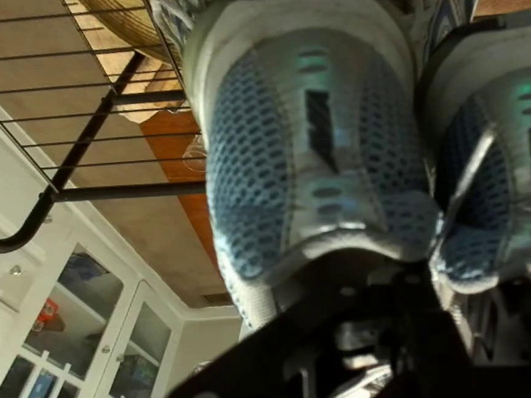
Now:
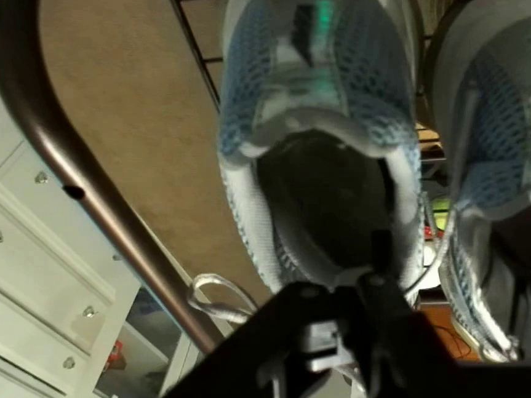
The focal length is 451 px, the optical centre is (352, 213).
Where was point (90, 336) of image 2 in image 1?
[17, 294]
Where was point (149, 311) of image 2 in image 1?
[90, 276]
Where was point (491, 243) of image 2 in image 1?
moved
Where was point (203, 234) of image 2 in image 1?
[136, 200]
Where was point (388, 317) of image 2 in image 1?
on the gripper
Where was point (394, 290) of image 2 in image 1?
on the gripper
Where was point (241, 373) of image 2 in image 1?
on the gripper
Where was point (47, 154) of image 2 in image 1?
out of view
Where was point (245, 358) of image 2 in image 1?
on the gripper
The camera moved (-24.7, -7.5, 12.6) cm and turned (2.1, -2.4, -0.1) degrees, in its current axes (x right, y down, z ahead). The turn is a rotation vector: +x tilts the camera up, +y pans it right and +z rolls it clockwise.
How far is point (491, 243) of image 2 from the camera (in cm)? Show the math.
Match in image 1: it moved, so can't triangulate
Estimated depth ≈ 15.6 cm
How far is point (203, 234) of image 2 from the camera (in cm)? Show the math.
Match in image 1: (136, 200)
Lens distortion: small
Without the rotation = (136, 200) rotated by (-2.1, 2.4, 0.1) degrees = (159, 216)
Parallax in x = 159 − 203 = -44 px
Pixels from centre = 159 − 352 = -193 px
Depth = (focal length × move right − pixels from centre × move ahead) ÷ parallax = (451 × (-24.7) − (-193) × 12.6) ÷ (-44) = (-11139.7 − (-2431.8)) ÷ (-44) = -8707.9 ÷ (-44) = 197.9 cm
